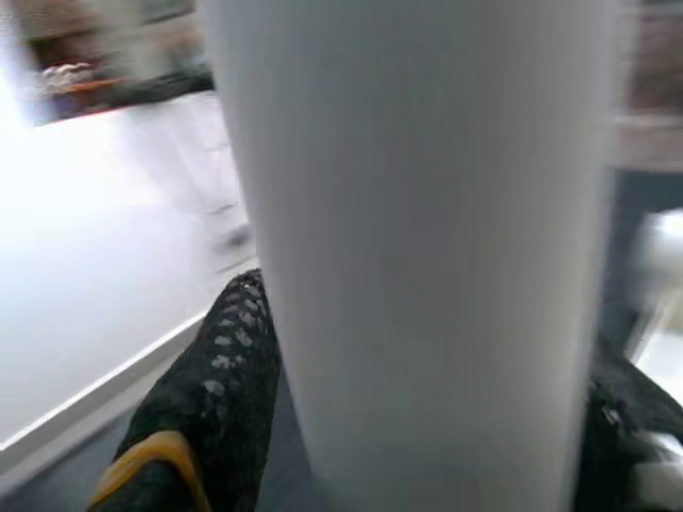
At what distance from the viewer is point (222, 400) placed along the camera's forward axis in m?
0.060

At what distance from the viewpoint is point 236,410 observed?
62mm

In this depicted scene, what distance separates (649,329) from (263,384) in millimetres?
357

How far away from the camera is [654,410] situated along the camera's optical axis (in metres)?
0.058

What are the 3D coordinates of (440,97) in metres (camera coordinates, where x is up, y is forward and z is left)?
(0.016, 0.043, -0.010)

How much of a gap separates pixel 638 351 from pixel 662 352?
0.014m

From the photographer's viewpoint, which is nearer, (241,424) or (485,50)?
(485,50)

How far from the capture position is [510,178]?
4.6cm

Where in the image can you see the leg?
[416,245]

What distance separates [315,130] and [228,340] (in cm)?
3.6

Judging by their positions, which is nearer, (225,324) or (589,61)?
(589,61)

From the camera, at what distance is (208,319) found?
7.1 centimetres

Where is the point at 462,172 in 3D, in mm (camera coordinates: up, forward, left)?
(9, 46, -13)

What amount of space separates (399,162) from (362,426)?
1.39 inches

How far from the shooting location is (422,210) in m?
0.048

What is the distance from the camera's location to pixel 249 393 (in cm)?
6.4

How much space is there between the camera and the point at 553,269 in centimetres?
5.1
